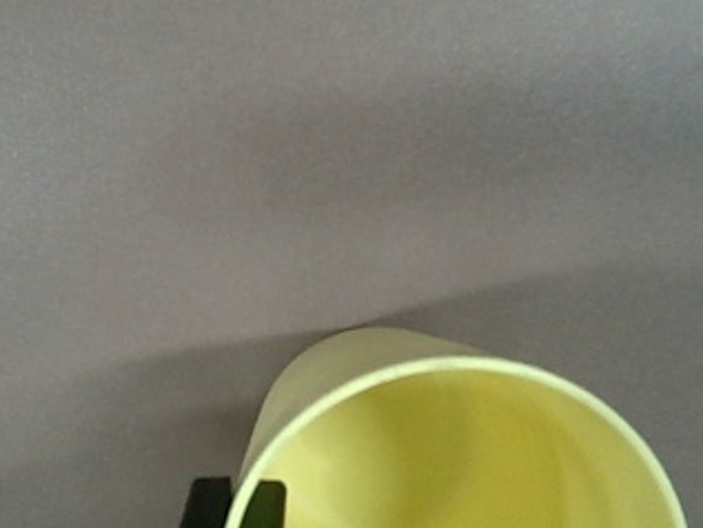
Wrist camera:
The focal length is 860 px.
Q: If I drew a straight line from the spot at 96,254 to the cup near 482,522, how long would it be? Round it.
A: around 0.11 m
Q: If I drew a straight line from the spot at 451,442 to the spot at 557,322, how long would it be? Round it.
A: around 0.04 m
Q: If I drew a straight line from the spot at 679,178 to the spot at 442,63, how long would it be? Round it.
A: around 0.06 m
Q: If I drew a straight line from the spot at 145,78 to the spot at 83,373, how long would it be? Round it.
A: around 0.07 m
